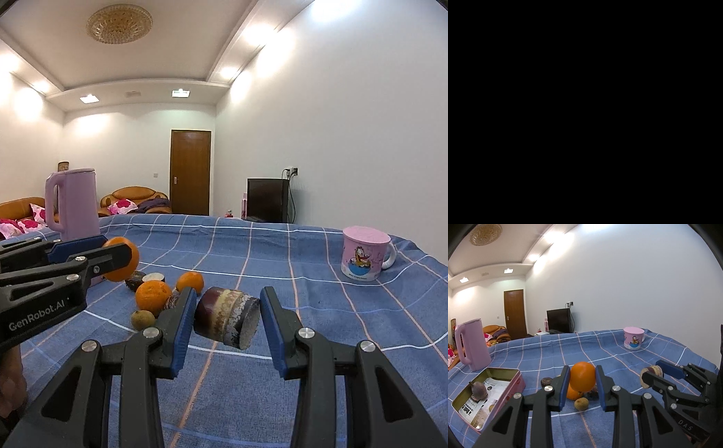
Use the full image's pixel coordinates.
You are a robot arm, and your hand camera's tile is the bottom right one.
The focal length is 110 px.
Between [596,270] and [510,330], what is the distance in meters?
3.836

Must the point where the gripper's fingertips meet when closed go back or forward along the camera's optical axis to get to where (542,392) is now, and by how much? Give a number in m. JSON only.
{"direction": "back", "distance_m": 0.059}

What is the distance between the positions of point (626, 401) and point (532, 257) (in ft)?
12.454

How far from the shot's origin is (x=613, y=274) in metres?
1.052

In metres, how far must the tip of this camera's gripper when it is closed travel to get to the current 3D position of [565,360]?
0.250

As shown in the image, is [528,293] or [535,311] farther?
[528,293]

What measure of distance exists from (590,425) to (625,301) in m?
1.203

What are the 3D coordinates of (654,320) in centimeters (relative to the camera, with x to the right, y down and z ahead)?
(73.2, -21.4, 87.3)

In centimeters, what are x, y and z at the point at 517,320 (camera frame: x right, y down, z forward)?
(-264.2, -85.4, 362.2)

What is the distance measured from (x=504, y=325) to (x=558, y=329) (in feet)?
9.487

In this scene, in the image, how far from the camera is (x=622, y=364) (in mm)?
314

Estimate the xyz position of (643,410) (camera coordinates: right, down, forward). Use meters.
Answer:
(0.043, 0.048, 0.052)

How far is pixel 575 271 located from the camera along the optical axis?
1.476 meters

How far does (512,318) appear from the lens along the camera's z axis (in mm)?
3463

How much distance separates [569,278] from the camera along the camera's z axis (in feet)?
5.296

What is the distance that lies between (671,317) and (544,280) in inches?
108.36

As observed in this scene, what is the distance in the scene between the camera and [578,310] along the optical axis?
1.661 metres

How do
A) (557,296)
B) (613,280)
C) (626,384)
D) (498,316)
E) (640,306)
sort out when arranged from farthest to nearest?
(498,316)
(557,296)
(613,280)
(640,306)
(626,384)

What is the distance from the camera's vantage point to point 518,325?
3.704m

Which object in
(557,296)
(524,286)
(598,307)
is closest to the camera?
(598,307)

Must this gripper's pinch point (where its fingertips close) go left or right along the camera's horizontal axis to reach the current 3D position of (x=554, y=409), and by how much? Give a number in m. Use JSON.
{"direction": "left", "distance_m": 0.021}

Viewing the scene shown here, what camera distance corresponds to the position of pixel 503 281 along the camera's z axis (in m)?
2.774

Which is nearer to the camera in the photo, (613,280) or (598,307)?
(613,280)

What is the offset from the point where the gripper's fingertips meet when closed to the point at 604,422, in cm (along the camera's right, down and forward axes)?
(3.7, 10.2, 0.7)

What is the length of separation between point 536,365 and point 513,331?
4.176m

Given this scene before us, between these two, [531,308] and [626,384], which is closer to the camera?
[626,384]

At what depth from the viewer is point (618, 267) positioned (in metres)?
0.978
